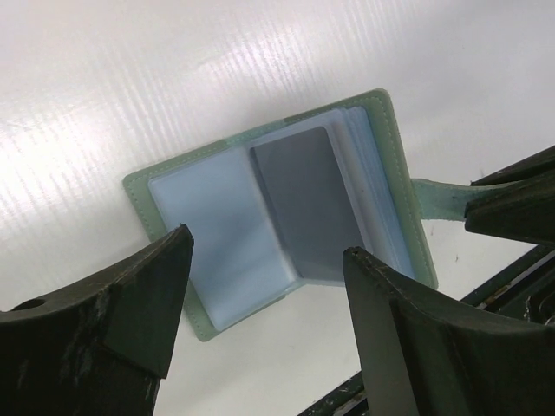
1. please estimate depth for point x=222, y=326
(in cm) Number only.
20.4
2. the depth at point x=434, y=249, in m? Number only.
0.257
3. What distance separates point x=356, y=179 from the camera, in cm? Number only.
15.7
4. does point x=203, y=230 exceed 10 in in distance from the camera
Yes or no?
no
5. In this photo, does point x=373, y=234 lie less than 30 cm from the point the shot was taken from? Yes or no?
yes
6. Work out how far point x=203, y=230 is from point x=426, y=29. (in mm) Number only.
200
